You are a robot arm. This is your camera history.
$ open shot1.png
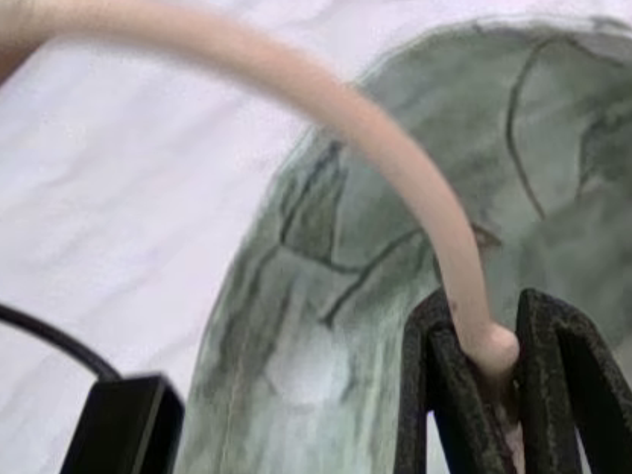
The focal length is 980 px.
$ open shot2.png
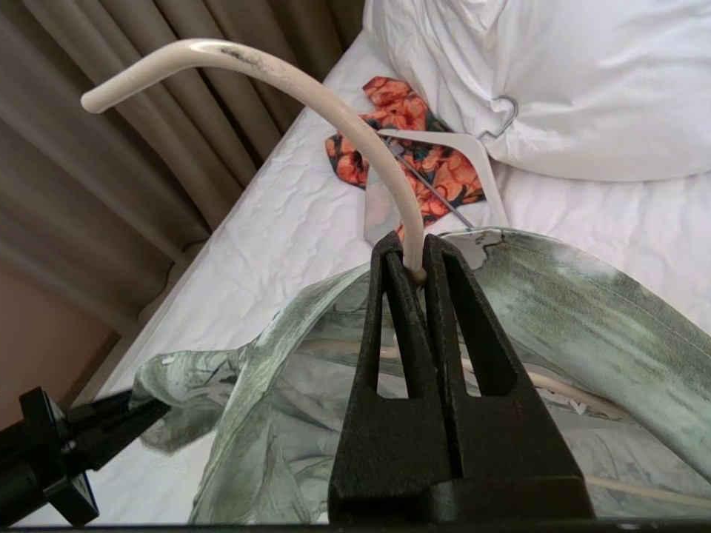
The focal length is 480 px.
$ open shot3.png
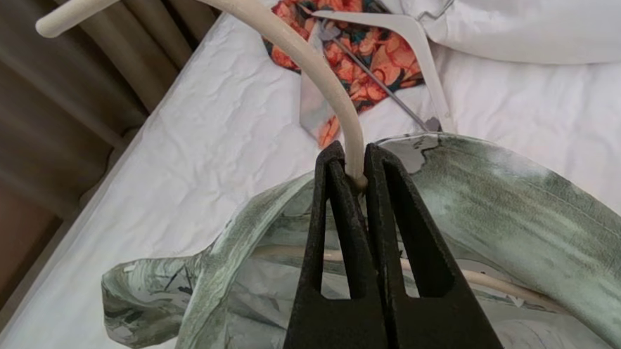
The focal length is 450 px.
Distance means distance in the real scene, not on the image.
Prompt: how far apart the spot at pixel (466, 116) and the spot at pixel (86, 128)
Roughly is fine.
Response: approx. 1528 millimetres

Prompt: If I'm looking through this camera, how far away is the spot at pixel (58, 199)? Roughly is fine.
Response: approx. 1822 millimetres

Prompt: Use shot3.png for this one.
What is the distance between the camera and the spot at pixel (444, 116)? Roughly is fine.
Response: approx. 817 millimetres

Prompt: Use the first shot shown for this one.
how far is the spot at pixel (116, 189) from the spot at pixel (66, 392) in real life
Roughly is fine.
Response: approx. 159 millimetres

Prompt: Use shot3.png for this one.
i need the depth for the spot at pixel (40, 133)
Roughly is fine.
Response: approx. 1682 millimetres

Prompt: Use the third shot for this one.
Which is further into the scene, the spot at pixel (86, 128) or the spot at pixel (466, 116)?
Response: the spot at pixel (86, 128)

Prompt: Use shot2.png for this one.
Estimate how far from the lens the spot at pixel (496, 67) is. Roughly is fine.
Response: approx. 874 millimetres

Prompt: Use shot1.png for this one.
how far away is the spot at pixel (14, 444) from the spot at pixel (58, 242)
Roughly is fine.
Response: approx. 157 millimetres

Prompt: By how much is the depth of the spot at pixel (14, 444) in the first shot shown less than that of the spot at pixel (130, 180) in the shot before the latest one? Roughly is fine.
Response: 1076 millimetres

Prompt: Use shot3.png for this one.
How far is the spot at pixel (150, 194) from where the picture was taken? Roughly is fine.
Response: approx. 932 millimetres

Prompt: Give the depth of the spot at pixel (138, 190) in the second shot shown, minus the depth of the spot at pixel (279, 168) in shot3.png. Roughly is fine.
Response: 915 millimetres

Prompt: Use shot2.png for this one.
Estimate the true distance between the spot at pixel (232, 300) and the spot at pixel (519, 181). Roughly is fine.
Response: approx. 633 millimetres

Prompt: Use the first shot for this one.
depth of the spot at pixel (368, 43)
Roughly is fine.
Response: approx. 714 millimetres

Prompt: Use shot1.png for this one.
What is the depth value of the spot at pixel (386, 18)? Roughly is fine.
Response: approx. 714 millimetres

